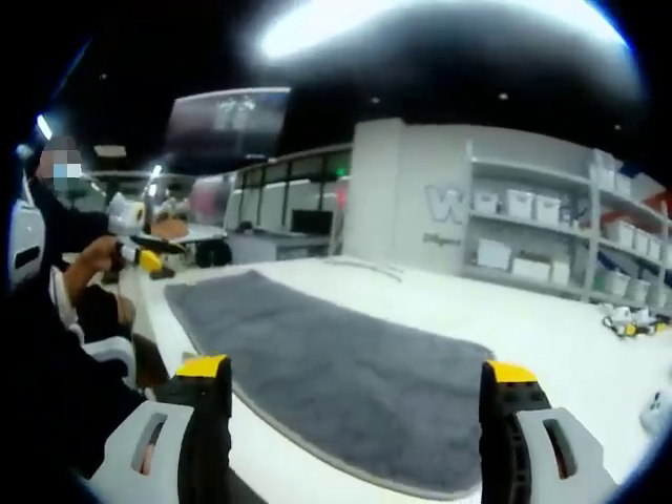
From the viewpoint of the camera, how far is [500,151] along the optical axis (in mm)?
2198

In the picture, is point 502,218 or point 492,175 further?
point 492,175

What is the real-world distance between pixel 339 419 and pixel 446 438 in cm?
11.3

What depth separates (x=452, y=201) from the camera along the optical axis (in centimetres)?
262.9

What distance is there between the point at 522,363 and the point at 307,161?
16.450ft

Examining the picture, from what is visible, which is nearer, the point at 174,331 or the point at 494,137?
the point at 174,331

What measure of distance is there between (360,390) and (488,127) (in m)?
3.416

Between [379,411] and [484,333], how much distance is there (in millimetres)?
349

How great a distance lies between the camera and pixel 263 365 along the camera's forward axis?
26.0cm

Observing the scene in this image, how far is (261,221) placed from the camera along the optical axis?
5.293 meters

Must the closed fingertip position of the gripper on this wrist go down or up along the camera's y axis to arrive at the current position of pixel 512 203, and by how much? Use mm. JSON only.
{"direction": "up", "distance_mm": 622}

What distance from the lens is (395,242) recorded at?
121.27 inches

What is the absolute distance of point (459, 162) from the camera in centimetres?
252.8

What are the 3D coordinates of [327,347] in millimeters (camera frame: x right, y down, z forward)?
(-35, 136, 337)

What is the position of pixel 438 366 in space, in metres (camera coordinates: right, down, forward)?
(0.137, 0.161, 0.296)

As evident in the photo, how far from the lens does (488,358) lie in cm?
31.3

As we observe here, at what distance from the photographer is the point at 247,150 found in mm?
749

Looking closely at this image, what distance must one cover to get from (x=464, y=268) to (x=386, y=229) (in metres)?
1.243

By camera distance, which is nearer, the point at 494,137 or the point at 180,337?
the point at 180,337

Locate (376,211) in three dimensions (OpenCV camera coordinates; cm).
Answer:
(38.4, -69.9, 306.0)

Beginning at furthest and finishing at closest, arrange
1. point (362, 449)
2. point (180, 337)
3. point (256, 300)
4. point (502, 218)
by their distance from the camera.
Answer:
1. point (502, 218)
2. point (256, 300)
3. point (180, 337)
4. point (362, 449)

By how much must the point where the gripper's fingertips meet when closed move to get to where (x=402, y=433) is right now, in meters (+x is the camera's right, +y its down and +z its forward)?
(0.042, 0.115, 0.042)

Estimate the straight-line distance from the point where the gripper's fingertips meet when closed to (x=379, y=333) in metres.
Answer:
0.291

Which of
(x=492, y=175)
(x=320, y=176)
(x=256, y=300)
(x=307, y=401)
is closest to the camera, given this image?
(x=307, y=401)

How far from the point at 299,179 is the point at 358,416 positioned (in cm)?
501.3

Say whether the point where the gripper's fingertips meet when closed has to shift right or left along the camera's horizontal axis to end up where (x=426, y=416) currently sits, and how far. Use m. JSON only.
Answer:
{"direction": "right", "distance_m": 0.075}

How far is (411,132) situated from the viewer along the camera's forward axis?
2.834m
